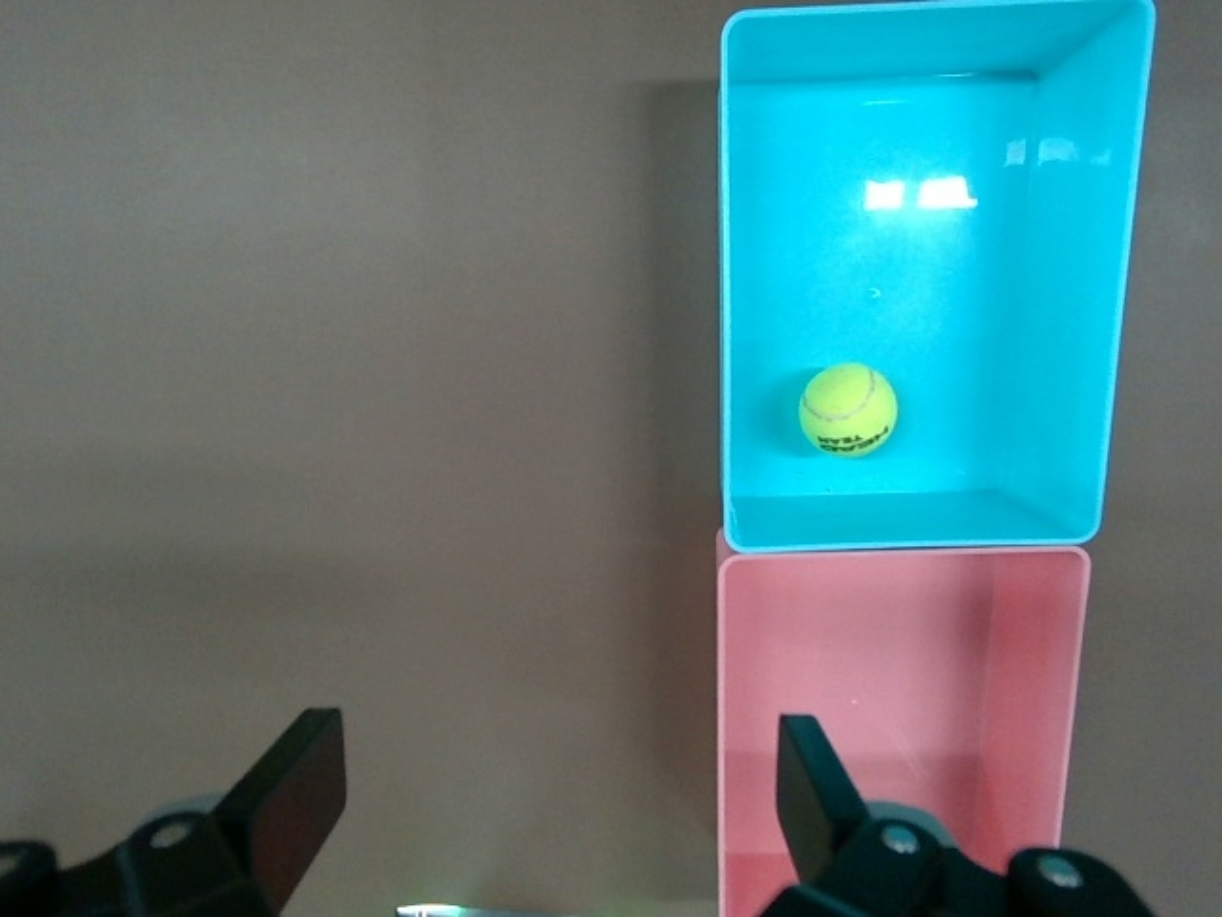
Would a finger opening of 9 centimeters be too small for the tennis ball?
A) Yes B) No
Answer: B)
Move the blue bin at x=930, y=157, not the camera: which way, horizontally, gets it centred in the image?
A) right B) left
Answer: B)
Down or up in the picture: which way must the pink bin at x=930, y=660 go to end up at the blue bin at x=930, y=157?
A) up B) down
Answer: A)
Toward the tennis ball, does the blue bin at x=930, y=157 need to move up or down in the image?
A) up B) down
Answer: B)
